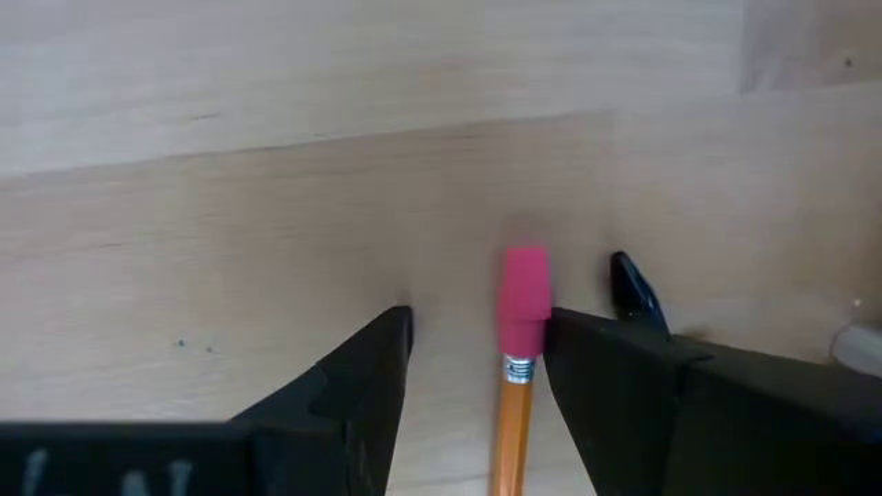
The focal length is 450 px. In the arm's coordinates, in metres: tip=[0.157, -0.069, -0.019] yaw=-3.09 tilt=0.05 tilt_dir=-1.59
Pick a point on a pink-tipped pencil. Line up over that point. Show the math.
Pink-tipped pencil: at (520, 372)
Where the gripper would land: (481, 322)
Error right in the picture ≈ 0.009 m
Error up in the picture ≈ -0.009 m
Picture right, in the arm's axes = (cos(yaw), sin(yaw)) = (cos(-3.09), sin(-3.09)) = (-0.999, -0.052)
Picture up, in the arm's axes = (-sin(yaw), cos(yaw)) = (0.052, -0.999)
Move = error right × picture right + error up × picture up = 0.009 × (-0.999, -0.052) + (-0.009) × (0.052, -0.999) = (-0.009, 0.009) m
Goal = tip + move = (0.157, -0.069) + (-0.009, 0.009) = (0.148, -0.060) m
Length of the move = √((-0.009)² + 0.009²) = 0.013 m
Lined up already (within 0.02 m)? 0.013 < 0.02, so yes
